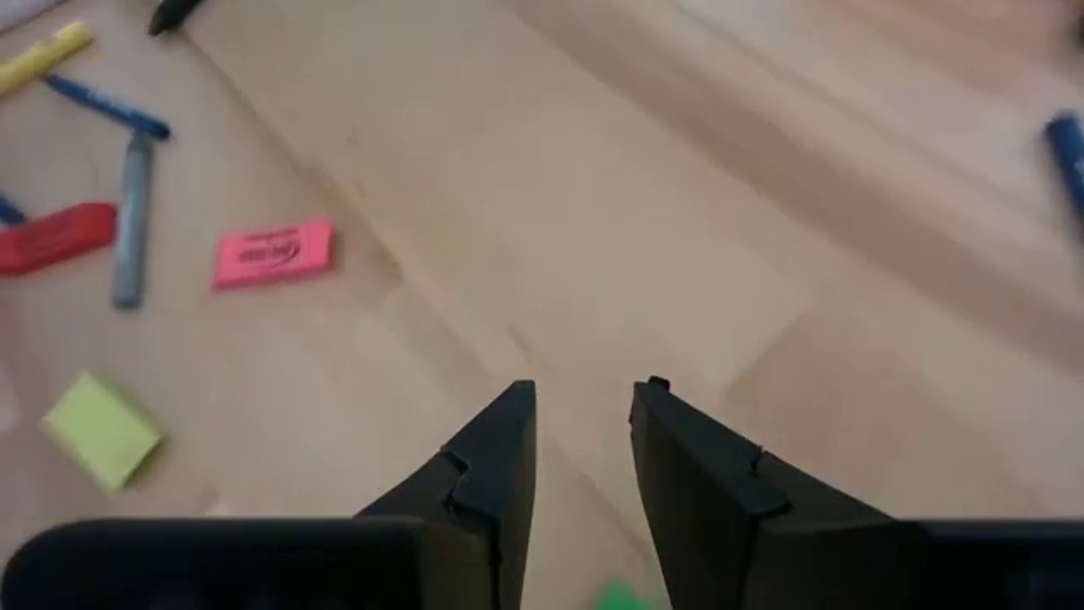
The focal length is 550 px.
Interpolating halfway from the pink eraser toward the blue crayon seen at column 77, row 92, is the new point to the left or right of where you started? Answer: left
If the picture were flipped upside down, would the pink eraser be above the blue crayon? Answer: yes
Keeping the pink eraser visible while masking the blue crayon, from which side of the image should a card slide in: right or left? Answer: left
Suppose the image is rotated 180 degrees. Which of the blue crayon or the pink eraser would end up nearer the top edge? Answer: the pink eraser
